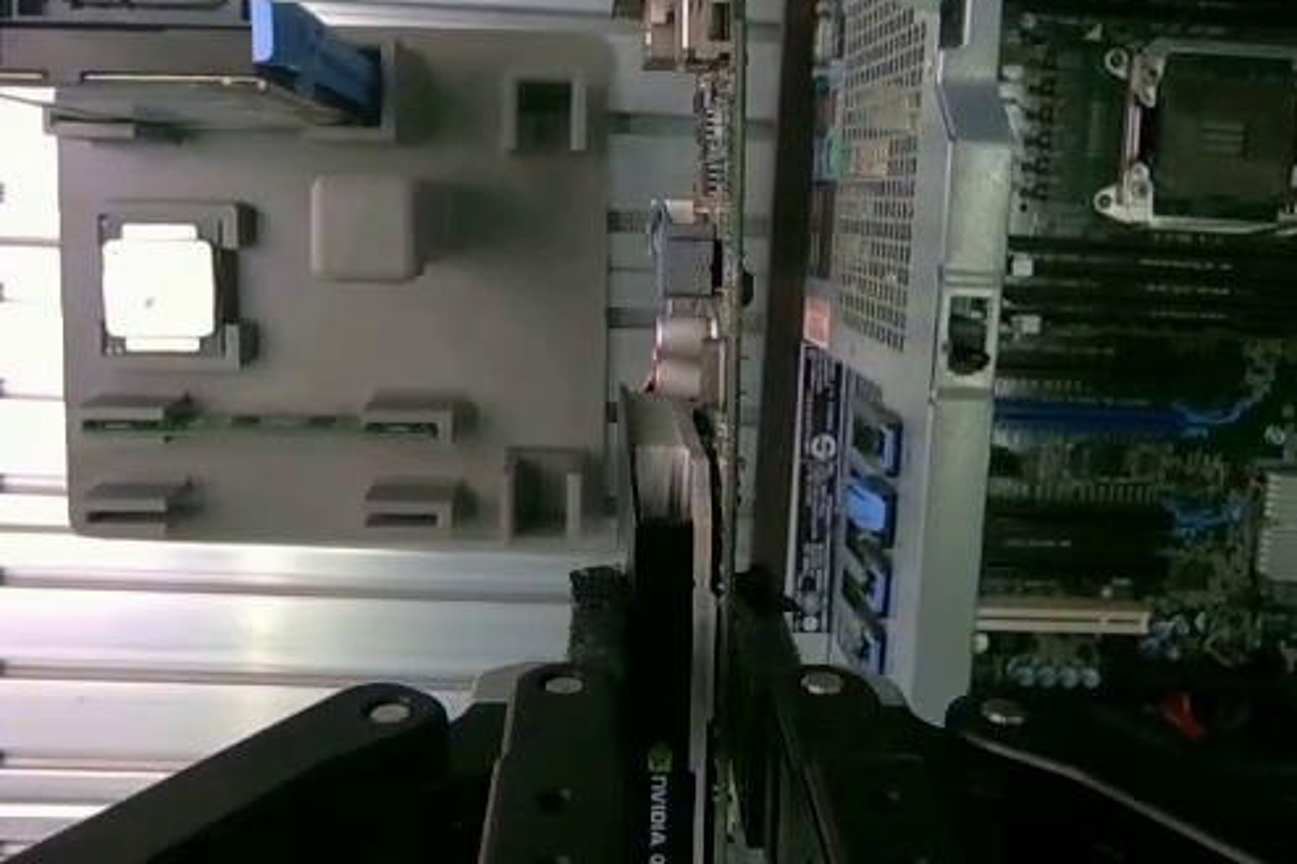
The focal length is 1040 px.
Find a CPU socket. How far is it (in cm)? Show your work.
Location: (1211, 143)
Opposite edges: (1202, 228), (1211, 42)
Size in pixels = √((1211 − 1202)² + (228 − 42)²) = 186 px
Physical size ≈ 7.4 cm
Depth = focal length × physical size / size in pixels = 1040 × 7.4 / 186 = 41.4 cm
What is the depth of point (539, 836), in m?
0.08
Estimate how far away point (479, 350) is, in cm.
42.4
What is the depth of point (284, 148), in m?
0.41
